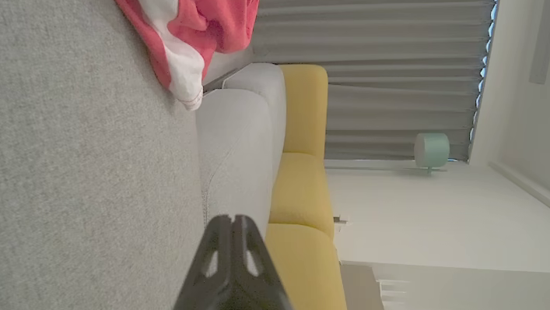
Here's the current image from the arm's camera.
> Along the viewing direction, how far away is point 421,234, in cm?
240cm
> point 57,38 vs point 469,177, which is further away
Point 469,177
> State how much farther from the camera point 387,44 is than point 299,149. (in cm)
68cm
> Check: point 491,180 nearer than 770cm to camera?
Yes
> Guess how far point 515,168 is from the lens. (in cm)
352cm
